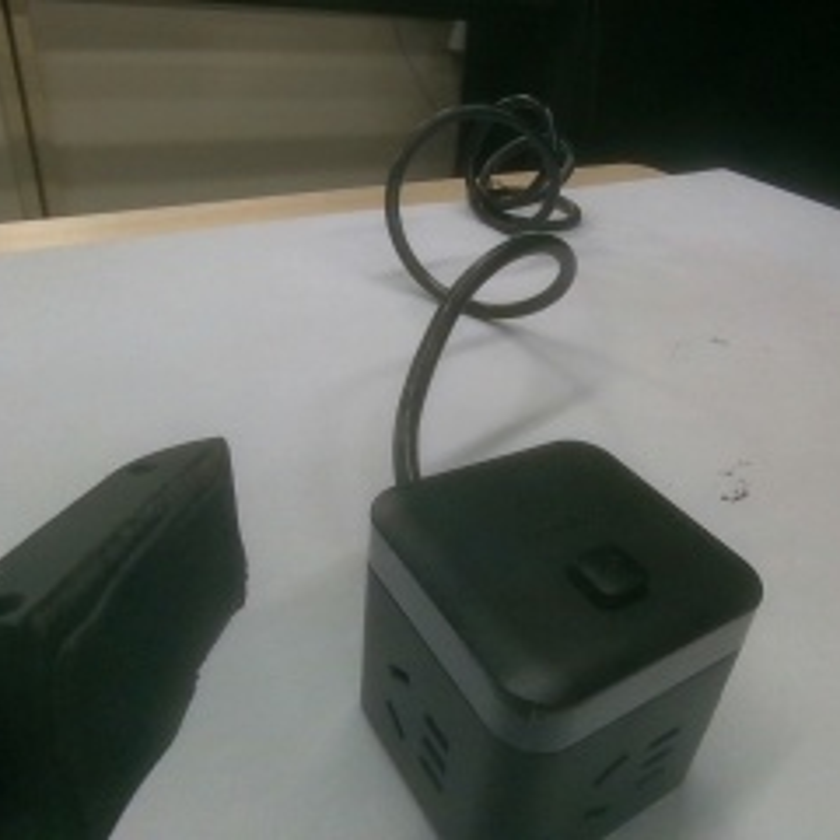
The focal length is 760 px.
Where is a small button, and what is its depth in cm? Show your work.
Location: (607, 575)
Edge pixels: (587, 554), (634, 601)
Size in pixels = √((634 − 587)² + (601 − 554)²) = 66 px
True size ≈ 1.2 cm
Depth = focal length × true size / size in pixels = 760 × 1.2 / 66 = 13.8 cm
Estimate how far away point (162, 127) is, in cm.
141.2
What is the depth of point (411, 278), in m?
0.389
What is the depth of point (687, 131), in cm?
104.8
